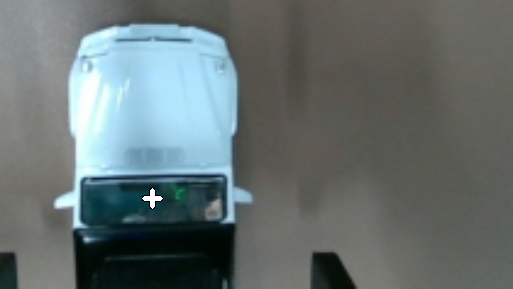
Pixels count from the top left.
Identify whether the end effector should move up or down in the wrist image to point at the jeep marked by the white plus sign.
Up.

